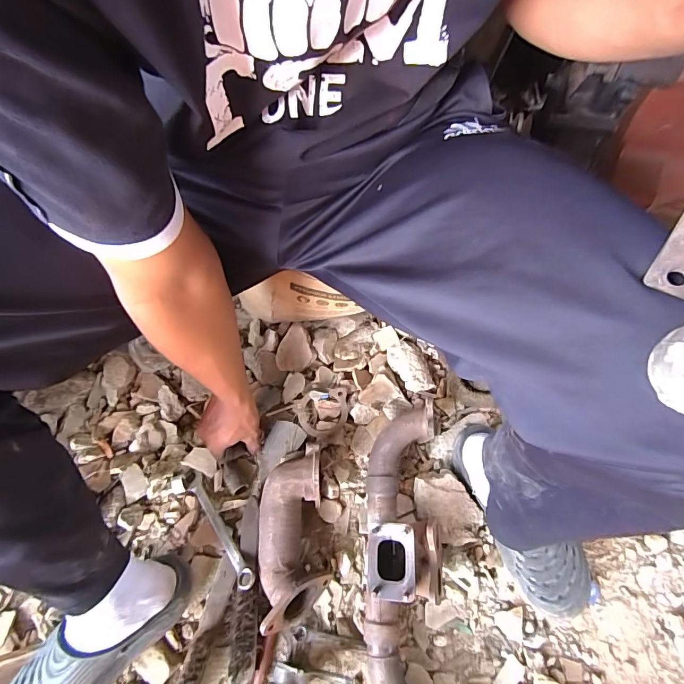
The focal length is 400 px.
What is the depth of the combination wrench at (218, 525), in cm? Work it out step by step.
Edges: (194, 473), (250, 588)
True span parallel to the image plane ≈ 20.1 cm
Span in the image = √((250 − 194)² + (588 − 473)²) = 128 px
Depth = focal length × true span / span in the image = 400 × 20.1 / 128 = 62.8 cm
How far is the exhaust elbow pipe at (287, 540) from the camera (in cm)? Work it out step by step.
Edges: (291, 459), (296, 625)
True span parallel to the image plane ≈ 24.5 cm
Span in the image = √((296 − 291)² + (625 − 459)²) = 166 px
Depth = focal length × true span / span in the image = 400 × 24.5 / 166 = 59.0 cm
